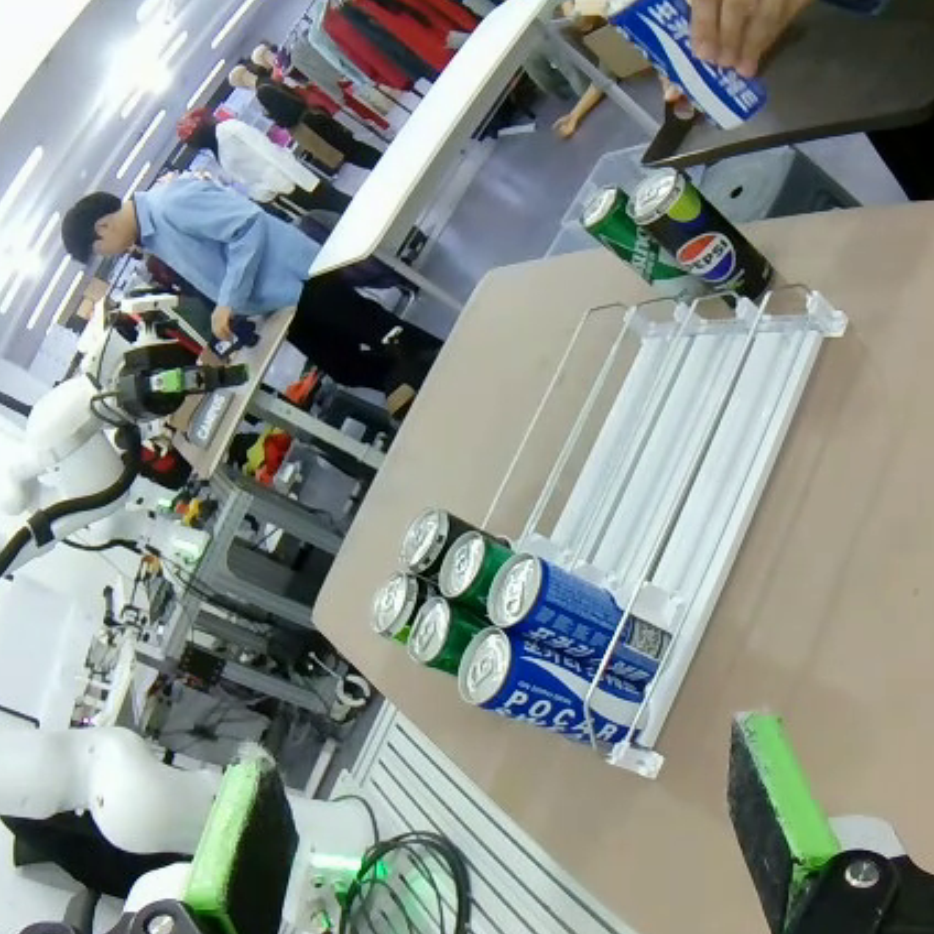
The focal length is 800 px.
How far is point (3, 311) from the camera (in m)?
4.764
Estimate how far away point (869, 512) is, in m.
0.510
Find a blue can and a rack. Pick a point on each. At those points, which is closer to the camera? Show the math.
Blue can: pixel (542, 604), depth ≈ 50.4 cm
Rack: pixel (644, 505), depth ≈ 67.1 cm
Compare the depths: 50.4 < 67.1
Closer: blue can
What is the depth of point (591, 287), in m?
0.916
